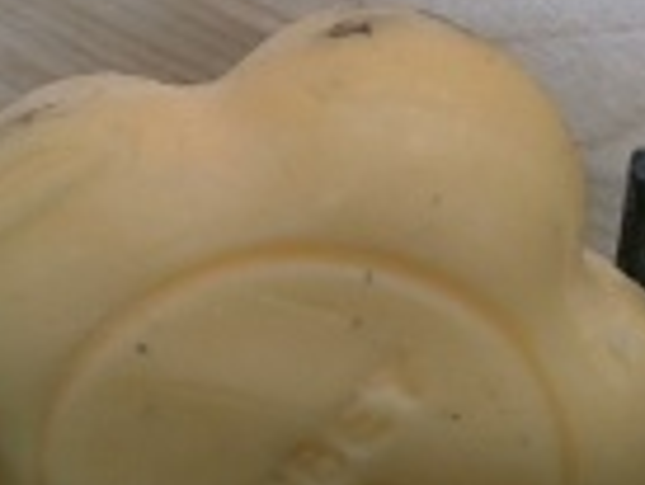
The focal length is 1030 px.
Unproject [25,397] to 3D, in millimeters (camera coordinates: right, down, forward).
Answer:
(-19, 10, 64)

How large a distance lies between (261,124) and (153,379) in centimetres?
1.7

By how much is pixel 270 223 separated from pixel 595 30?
0.073 metres

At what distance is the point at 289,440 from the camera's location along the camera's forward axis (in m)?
0.064

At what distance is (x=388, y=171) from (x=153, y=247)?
0.59 inches

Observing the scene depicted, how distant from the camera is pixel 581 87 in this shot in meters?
0.124

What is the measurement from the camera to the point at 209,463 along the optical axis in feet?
0.212

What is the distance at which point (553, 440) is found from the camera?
6.7 cm

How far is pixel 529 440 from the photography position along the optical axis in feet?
0.219

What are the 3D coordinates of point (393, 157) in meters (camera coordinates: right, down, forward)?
(0.004, -0.005, 0.062)

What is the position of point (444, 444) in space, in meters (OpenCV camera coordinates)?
(0.007, 0.013, 0.065)

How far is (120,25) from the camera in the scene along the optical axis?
11.5 cm

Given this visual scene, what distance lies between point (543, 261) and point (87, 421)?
0.100 ft

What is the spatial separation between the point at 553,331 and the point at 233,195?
22 mm

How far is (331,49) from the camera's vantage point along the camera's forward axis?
0.219 ft

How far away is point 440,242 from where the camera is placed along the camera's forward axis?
63 mm

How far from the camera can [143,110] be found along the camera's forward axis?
67 millimetres
